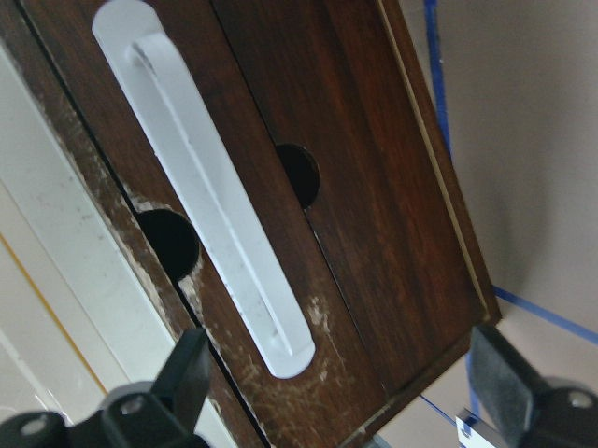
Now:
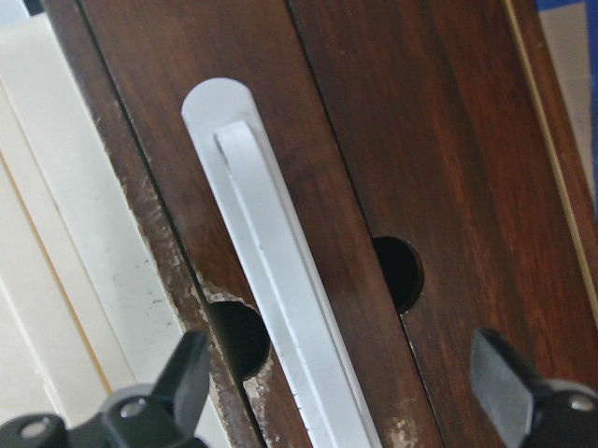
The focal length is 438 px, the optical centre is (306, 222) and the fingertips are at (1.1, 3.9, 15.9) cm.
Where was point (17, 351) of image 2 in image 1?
out of view
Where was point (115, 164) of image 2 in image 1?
[29, 82]
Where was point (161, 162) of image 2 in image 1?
[76, 80]
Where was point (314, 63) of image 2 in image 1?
out of view
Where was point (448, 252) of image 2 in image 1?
[335, 155]
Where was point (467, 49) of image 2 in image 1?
out of view
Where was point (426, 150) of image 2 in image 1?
[310, 69]
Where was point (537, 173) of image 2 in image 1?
[394, 88]
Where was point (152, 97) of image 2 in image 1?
[60, 14]
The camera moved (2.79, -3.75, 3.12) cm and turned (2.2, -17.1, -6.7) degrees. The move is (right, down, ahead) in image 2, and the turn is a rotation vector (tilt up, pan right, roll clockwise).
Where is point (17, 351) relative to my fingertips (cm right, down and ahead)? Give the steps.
Same point in image 1: out of view, so can't triangulate
Estimated depth ≈ 18.6 cm
Right of the camera = (x - centre x) * depth / focal length = (17 - 306) * 18.6 / 438 = -12.3 cm
Down from the camera = (y - centre y) * depth / focal length = (351 - 222) * 18.6 / 438 = 5.5 cm
Offset = (right, down, depth) - fingertips = (-12.3, 5.5, 18.6) - (1.1, 3.9, 15.9) = (-13.4, 1.6, 2.7) cm
Between the fingers? no
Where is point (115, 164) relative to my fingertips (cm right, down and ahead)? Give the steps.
Same point in image 1: (29, 82)
Lens distortion: small
Corrected for the turn = (29, 82) rotated by (-2.2, 17.1, 6.7) degrees = (203, 96)
Disparity in x = 203 - 115 = 88 px
Pixels from centre = 203 - 306 = -103 px
Depth = (focal length * move right - pixels from centre * move ahead) / disparity = (438 * 2.79 - (-103) * 3.12) / 88 = (1222.02 - (-321.36)) / 88 = 1543.38 / 88 = 17.5 cm
Right of the camera = (x - centre x) * depth / focal length = (115 - 306) * 17.5 / 438 = -7.6 cm
Down from the camera = (y - centre y) * depth / focal length = (164 - 222) * 17.5 / 438 = -2.3 cm
Offset = (right, down, depth) - fingertips = (-7.6, -2.3, 17.5) - (1.1, 3.9, 15.9) = (-8.7, -6.2, 1.6) cm
Between the fingers? no
